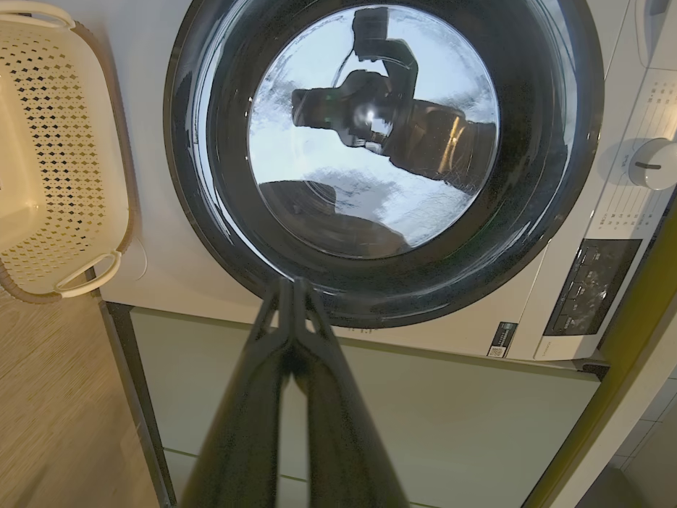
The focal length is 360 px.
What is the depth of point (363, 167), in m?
0.452
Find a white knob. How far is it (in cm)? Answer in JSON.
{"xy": [659, 162], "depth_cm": 35.6}
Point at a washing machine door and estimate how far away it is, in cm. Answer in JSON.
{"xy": [554, 174], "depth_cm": 37.1}
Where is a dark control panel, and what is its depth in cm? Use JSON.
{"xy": [591, 284], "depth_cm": 43.4}
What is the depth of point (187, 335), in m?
0.627
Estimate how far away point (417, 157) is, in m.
0.434
